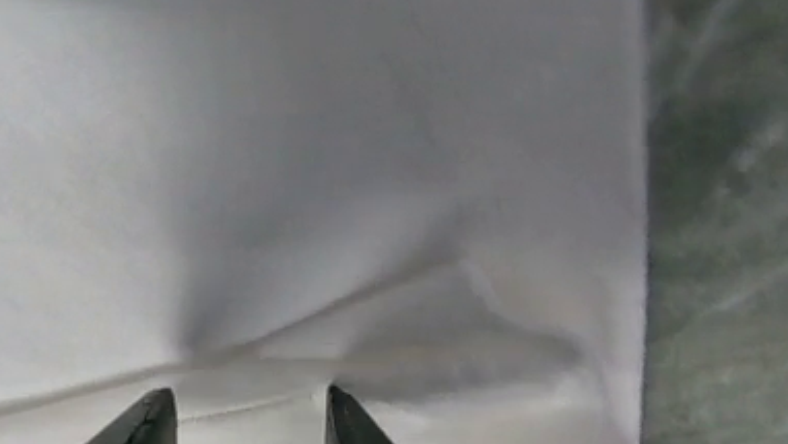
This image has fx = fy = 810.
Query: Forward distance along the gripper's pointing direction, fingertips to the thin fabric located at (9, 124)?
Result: 6 millimeters
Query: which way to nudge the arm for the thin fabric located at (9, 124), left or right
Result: left
